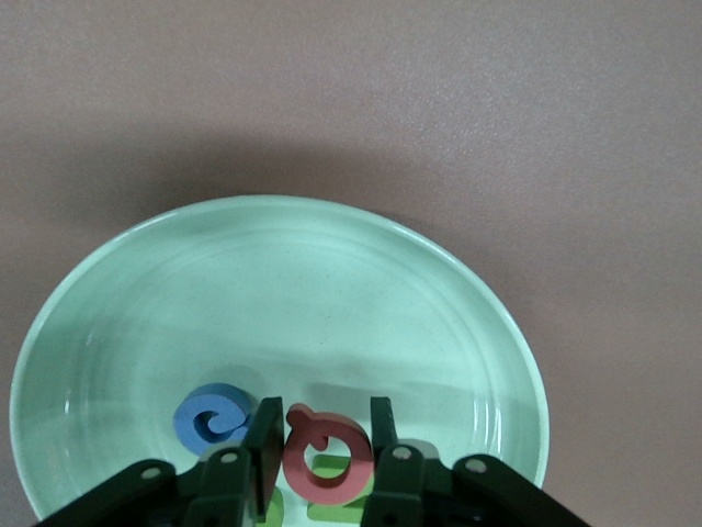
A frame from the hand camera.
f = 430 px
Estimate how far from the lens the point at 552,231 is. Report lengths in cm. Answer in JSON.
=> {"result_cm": 16.0}
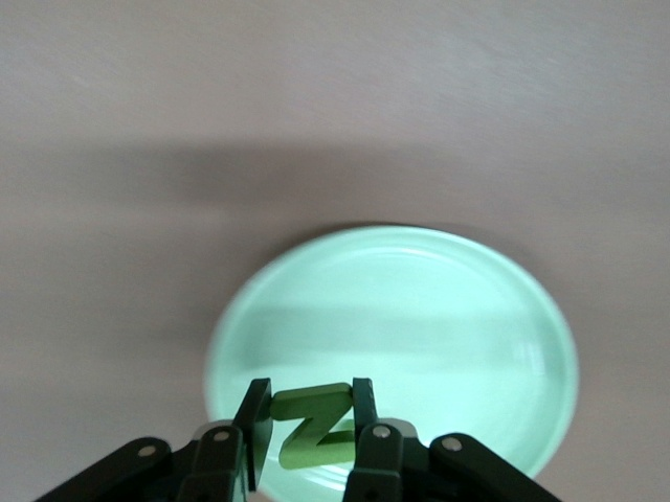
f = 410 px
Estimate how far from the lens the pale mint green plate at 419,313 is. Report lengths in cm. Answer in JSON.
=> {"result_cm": 22.8}
